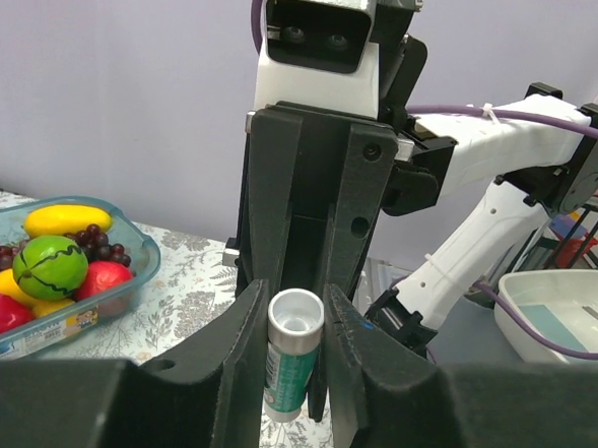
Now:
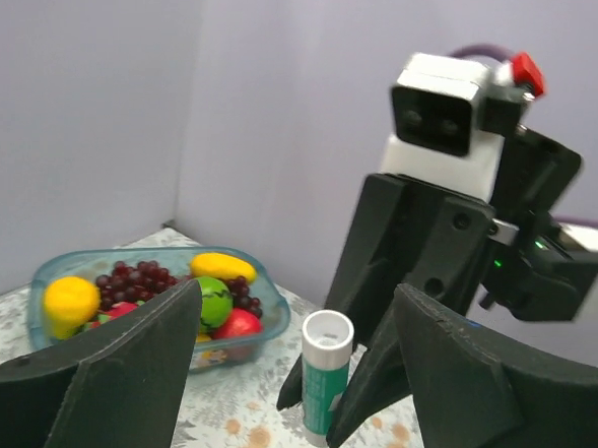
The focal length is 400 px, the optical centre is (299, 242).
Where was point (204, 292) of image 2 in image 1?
[46, 254]
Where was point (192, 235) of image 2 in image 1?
[22, 191]
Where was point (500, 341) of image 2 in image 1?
on the gripper
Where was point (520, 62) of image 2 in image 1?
moved
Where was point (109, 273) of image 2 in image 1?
out of view
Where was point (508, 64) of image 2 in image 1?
moved
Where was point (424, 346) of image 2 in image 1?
on the gripper
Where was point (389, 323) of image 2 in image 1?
moved
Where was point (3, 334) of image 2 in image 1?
out of view
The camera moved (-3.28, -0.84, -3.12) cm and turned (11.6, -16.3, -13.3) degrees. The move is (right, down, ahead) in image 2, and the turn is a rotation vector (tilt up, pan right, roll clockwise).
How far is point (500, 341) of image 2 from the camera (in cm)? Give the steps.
Match in image 1: it moves with the camera, so can't triangulate
Estimated depth: about 8.8 cm
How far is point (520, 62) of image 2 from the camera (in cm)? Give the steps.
Match in image 1: it moved, so can't triangulate
Estimated depth: about 17.7 cm
